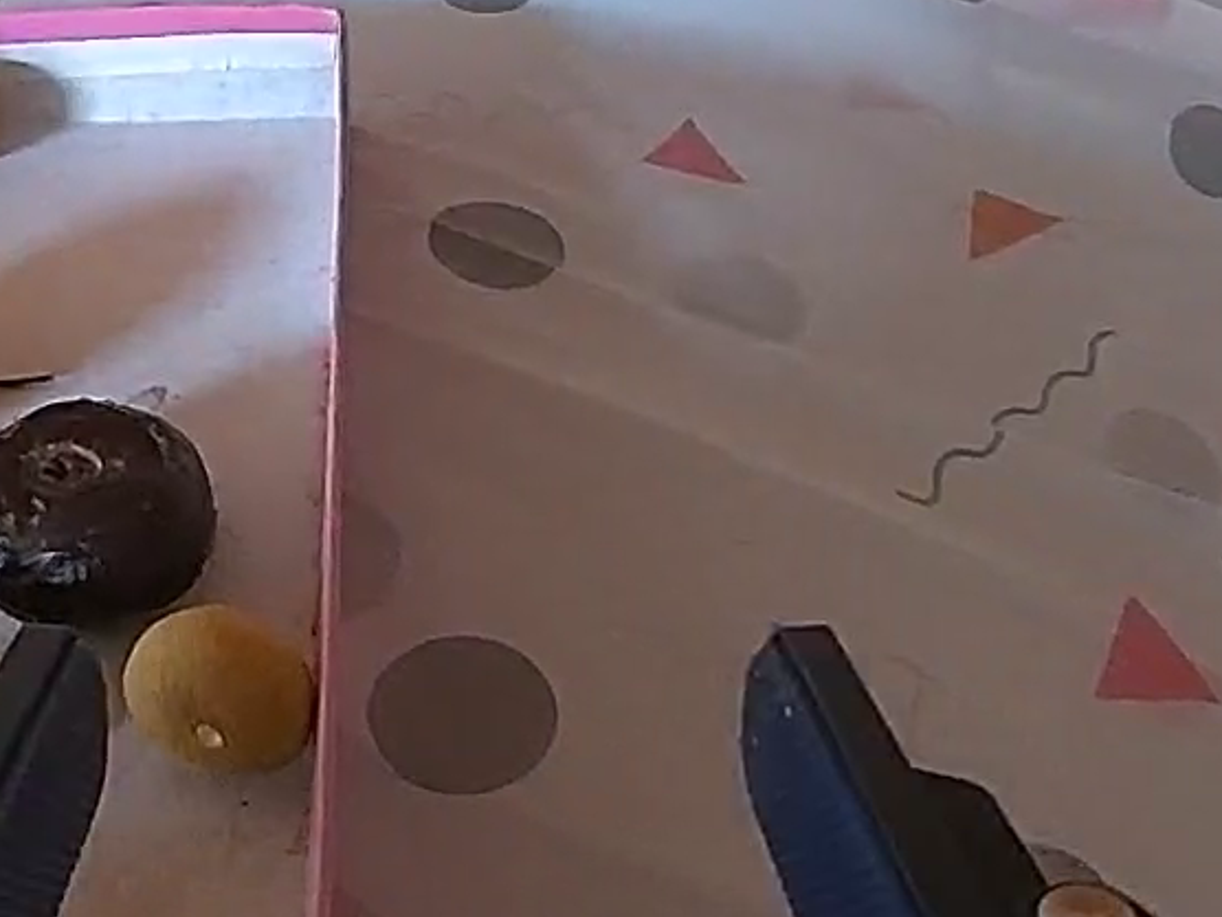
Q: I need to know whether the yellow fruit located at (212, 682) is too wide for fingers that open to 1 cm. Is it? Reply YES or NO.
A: YES
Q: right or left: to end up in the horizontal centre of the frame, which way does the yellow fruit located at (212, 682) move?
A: right
